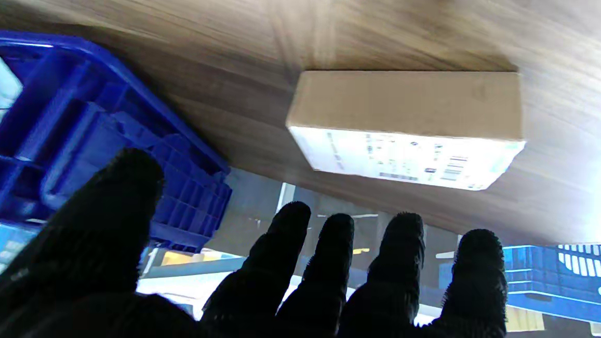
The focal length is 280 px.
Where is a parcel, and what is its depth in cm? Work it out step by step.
Location: (405, 127)
Endpoints: (287, 129), (522, 131)
Apparent size = √((522 - 287)² + (131 - 129)²) = 235 px
Physical size ≈ 12.9 cm
Distance = focal length × physical size / apparent size = 280 × 12.9 / 235 = 15.4 cm
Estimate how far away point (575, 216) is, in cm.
33.4
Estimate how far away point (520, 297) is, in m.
0.57
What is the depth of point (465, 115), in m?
0.15
